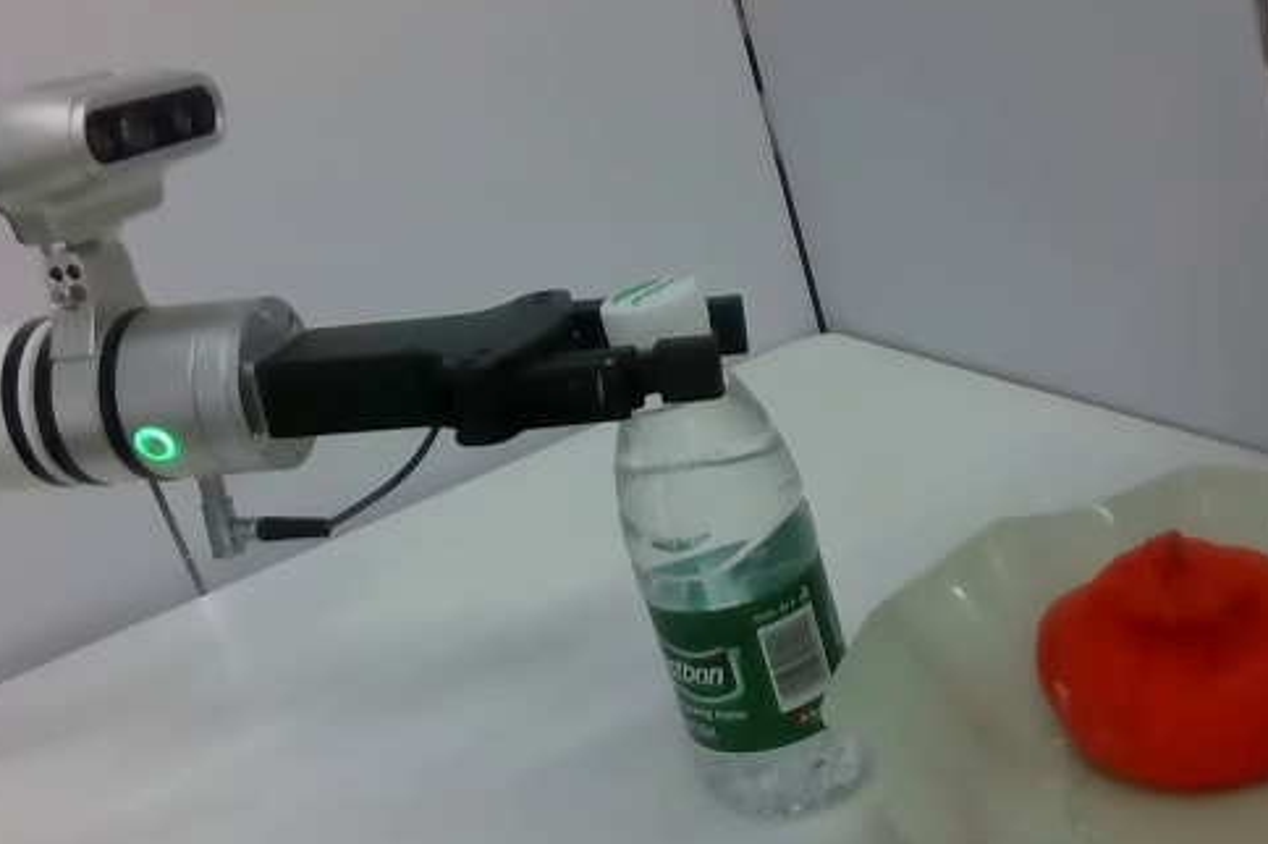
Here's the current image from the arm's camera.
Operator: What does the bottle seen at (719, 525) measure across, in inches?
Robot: Somewhere near 2.2 inches.
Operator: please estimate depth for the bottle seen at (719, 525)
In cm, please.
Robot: Approximately 49.0 centimetres.
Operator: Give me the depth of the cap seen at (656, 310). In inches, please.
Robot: Its depth is about 18.7 inches.
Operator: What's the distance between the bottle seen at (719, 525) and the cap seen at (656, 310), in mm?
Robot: ~69 millimetres
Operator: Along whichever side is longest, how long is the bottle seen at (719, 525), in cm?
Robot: I make the bottle seen at (719, 525) about 14.1 centimetres.
